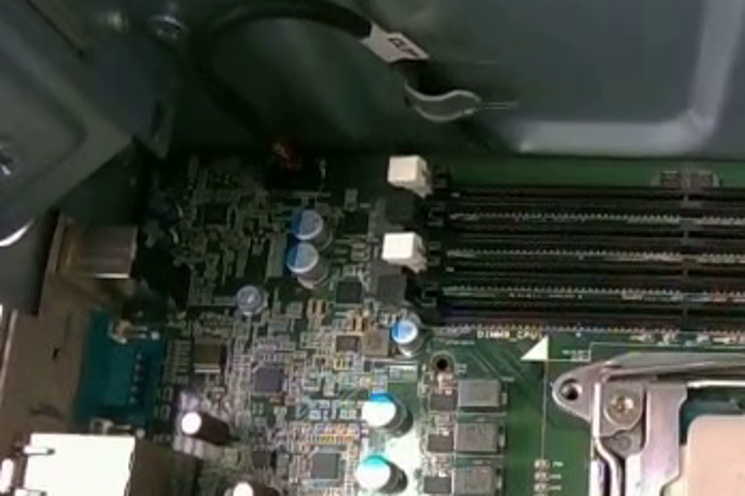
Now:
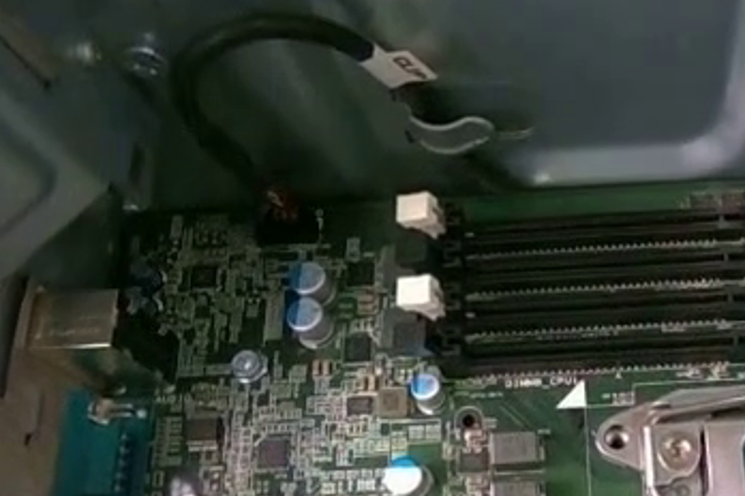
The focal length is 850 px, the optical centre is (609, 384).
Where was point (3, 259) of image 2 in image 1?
[39, 200]
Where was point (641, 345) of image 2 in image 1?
[601, 309]
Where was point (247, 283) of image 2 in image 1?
[253, 224]
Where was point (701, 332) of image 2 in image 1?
[656, 301]
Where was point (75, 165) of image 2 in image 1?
[104, 122]
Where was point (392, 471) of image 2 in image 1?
[371, 404]
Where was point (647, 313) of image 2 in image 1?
[610, 279]
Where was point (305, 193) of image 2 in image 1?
[310, 145]
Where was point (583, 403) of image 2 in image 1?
[545, 356]
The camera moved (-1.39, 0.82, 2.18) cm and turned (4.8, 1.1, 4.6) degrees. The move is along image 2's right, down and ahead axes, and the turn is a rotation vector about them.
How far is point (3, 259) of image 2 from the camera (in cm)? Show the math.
In image 1: (39, 200)
Lens distortion: too large to triangulate
Depth ~ 14.3 cm
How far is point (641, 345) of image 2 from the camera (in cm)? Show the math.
In image 1: (601, 309)
Lens distortion: small
Without the rotation = (601, 309) rotated by (-4.8, -1.1, -4.6) degrees = (582, 382)
Shift in x = 582 - 641 = -59 px
Pixels from centre = 582 - 609 = -27 px
Depth = (focal length * move right - pixels from centre * move ahead) / shift = (850 * (-1.39) - (-27) * 2.18) / (-59) = (-1181.5 - (-58.86)) / (-59) = -1122.64 / (-59) = 19.0 cm
